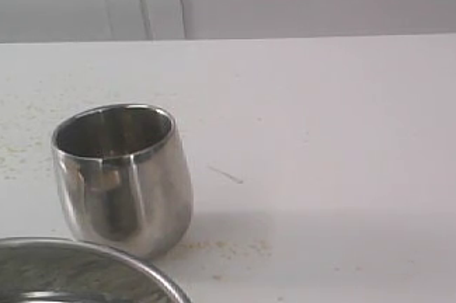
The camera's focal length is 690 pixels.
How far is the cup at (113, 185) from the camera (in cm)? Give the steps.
True size ~ 7.2 cm
Edges: (60, 197), (189, 168)
Apparent size = sqrt((189 - 60)**2 + (197 - 168)**2) = 132 px
Depth = focal length * true size / apparent size = 690 * 7.2 / 132 = 37.6 cm
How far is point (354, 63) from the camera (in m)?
0.626
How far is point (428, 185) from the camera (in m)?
0.461
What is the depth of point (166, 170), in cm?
37.7
